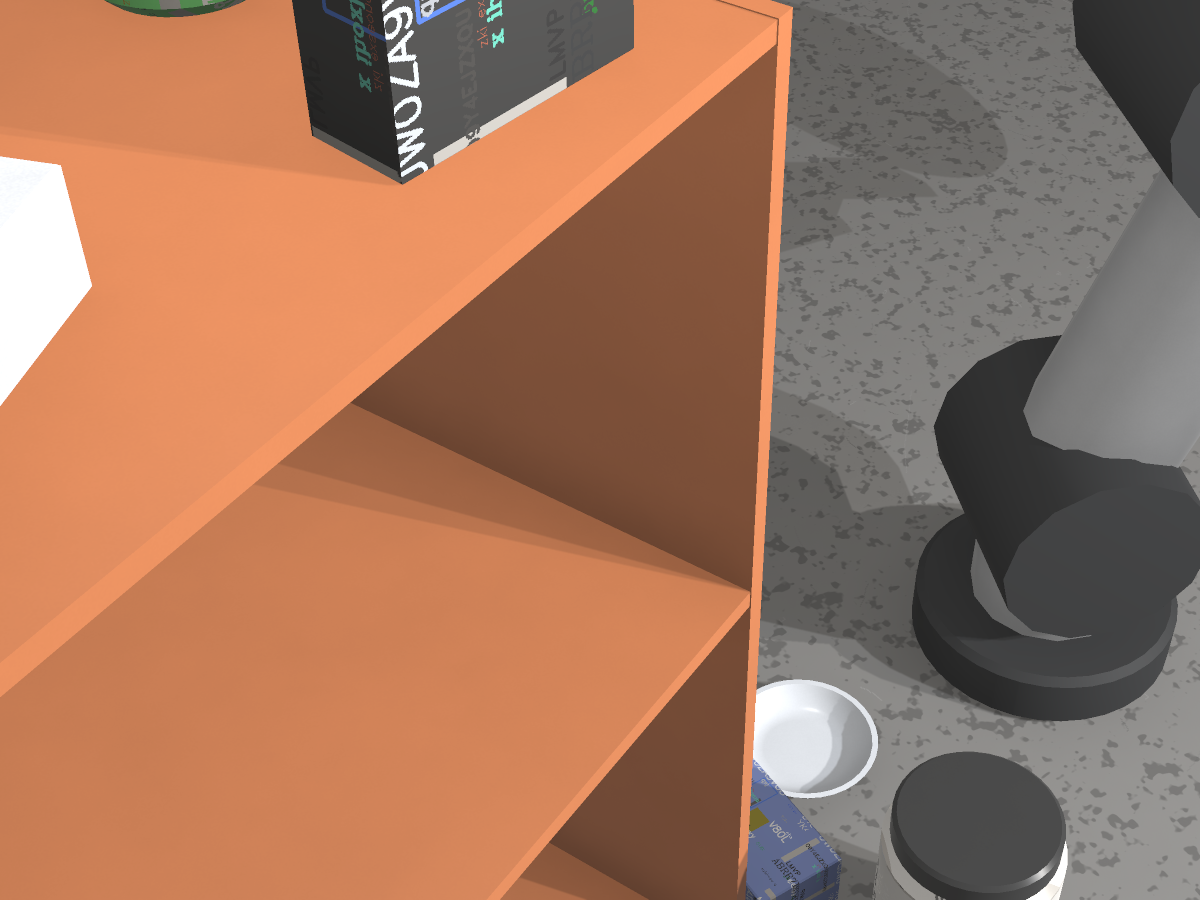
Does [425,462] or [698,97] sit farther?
[425,462]

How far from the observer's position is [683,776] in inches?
32.37

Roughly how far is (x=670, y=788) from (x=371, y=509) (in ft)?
0.641

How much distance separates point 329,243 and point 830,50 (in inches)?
43.31

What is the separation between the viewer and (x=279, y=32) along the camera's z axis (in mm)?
551

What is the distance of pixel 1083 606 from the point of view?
0.943 metres

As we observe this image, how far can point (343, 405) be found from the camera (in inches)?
17.20

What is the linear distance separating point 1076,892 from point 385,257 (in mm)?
593

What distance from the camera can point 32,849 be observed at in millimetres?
636

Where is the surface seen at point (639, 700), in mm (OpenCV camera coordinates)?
(14, 92, 679)

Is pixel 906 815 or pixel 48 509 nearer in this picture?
pixel 48 509

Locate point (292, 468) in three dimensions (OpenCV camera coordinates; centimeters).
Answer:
(-12.8, 0.8, 77.5)

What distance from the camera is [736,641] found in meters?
0.741

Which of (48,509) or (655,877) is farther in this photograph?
(655,877)

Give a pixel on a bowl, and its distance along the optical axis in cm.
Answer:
[812,738], 98.1 cm

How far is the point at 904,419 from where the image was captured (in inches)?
46.18

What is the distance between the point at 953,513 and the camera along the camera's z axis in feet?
3.641

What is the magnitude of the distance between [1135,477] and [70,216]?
23.46 inches
